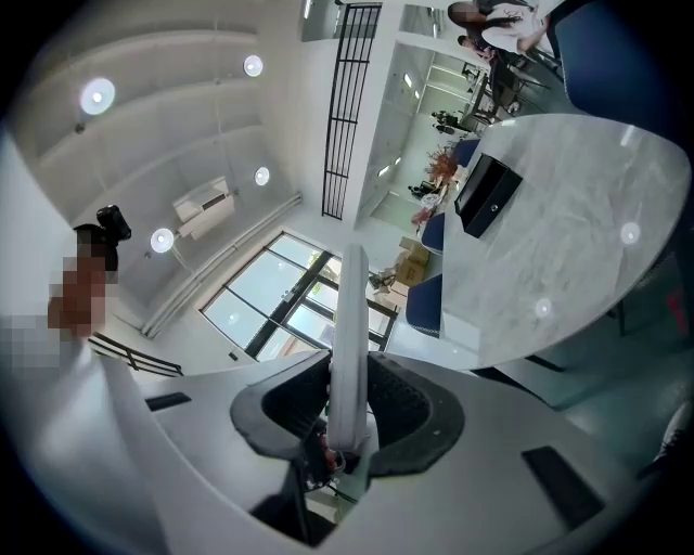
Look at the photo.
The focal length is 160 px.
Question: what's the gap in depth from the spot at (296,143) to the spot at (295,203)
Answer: approximately 1.41 m

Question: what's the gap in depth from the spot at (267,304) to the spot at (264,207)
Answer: approximately 1.16 m

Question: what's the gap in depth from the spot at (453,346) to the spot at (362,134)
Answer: approximately 2.78 m

